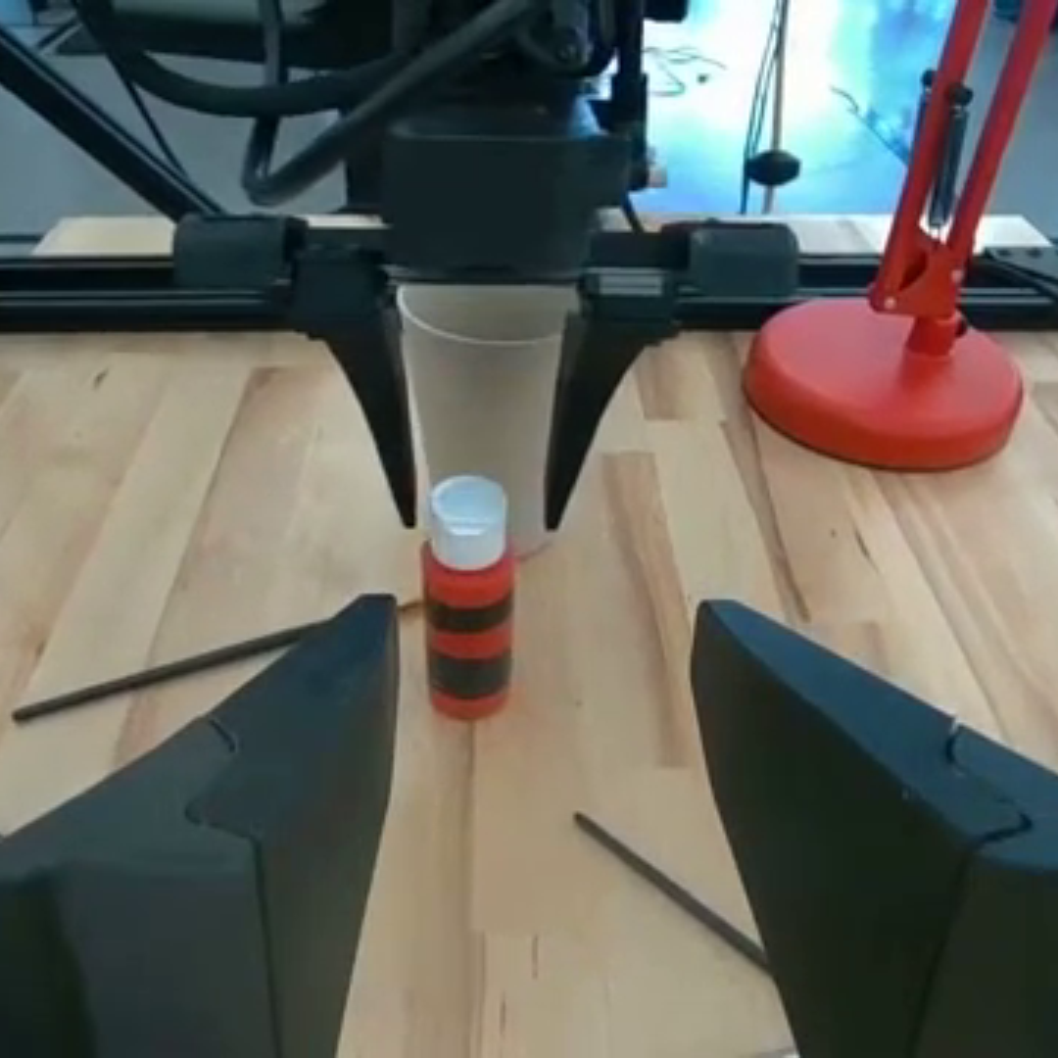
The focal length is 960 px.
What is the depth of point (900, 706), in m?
0.08
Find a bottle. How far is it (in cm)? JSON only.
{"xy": [468, 571], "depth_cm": 32.4}
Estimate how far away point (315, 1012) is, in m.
0.07
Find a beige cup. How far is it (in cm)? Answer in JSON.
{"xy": [483, 333], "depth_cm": 35.3}
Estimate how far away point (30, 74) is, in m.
0.51
